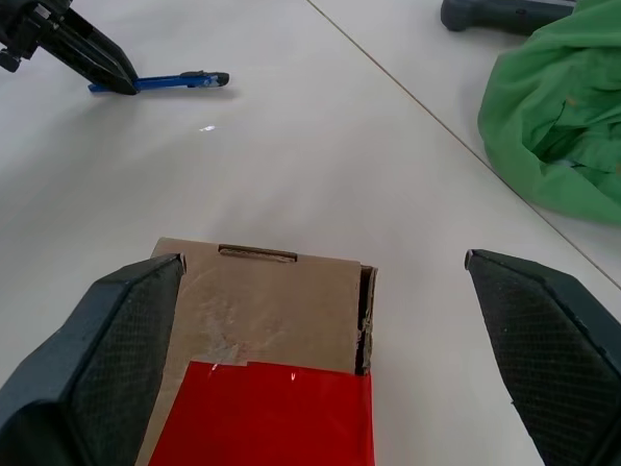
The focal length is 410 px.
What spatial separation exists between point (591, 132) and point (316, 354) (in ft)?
0.890

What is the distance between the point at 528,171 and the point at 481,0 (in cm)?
26.0

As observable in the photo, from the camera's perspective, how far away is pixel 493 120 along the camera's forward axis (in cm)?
30.2

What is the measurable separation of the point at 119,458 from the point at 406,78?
15.63 inches

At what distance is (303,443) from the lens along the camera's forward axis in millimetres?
127

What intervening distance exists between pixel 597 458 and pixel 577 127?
29.4 cm

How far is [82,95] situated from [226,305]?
31.0 cm

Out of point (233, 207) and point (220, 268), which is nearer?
point (220, 268)

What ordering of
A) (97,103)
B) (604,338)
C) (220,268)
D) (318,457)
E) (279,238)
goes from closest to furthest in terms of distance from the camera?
(604,338) → (318,457) → (220,268) → (279,238) → (97,103)

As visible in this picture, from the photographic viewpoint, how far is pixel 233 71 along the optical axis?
0.390 metres

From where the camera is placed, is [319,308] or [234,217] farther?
[234,217]

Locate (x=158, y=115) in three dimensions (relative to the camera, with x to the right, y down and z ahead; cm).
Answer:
(-13.0, -10.1, 34.9)

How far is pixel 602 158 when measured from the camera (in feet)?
0.933

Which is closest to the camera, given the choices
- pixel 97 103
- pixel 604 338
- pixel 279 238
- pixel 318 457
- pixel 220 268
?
pixel 604 338

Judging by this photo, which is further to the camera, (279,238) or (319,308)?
(279,238)

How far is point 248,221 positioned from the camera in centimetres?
27.3

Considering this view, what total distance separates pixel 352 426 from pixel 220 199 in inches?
7.59

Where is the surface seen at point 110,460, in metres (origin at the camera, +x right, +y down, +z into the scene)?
(-0.031, 0.035, 0.062)

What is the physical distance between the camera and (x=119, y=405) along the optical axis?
0.213 feet

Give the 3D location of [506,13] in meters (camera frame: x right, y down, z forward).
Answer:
(0.208, -0.233, 0.427)

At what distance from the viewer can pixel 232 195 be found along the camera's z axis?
0.289 metres

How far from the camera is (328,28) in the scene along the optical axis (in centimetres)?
44.3

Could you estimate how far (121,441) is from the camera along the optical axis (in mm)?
65
